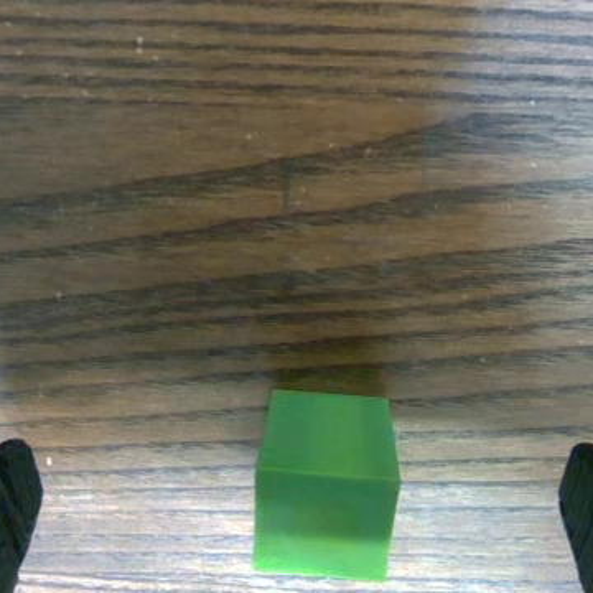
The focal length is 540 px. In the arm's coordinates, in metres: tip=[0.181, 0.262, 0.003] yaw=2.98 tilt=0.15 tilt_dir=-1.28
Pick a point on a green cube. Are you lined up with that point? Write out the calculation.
Green cube: pixel (328, 483)
Where the gripper would land: (302, 467)
Error right in the image ≈ 0.005 m
Error up in the image ≈ 0.001 m
Image right, in the arm's axes = (cos(yaw), sin(yaw)) = (cos(2.98), sin(2.98)) = (-0.987, 0.161)
Image up, in the arm's axes = (-sin(yaw), cos(yaw)) = (-0.161, -0.987)
Move = error right × image right + error up × image up = 0.005 × (-0.987, 0.161) + 0.001 × (-0.161, -0.987) = (-0.005, 0.000) m
New position = tip + move = (0.181, 0.262) + (-0.005, 0.000) = (0.176, 0.262) m
Distance to move = √((-0.005)² + 0.000²) = 0.005 m
Lined up (within 0.02 m)? 0.005 < 0.02, so yes
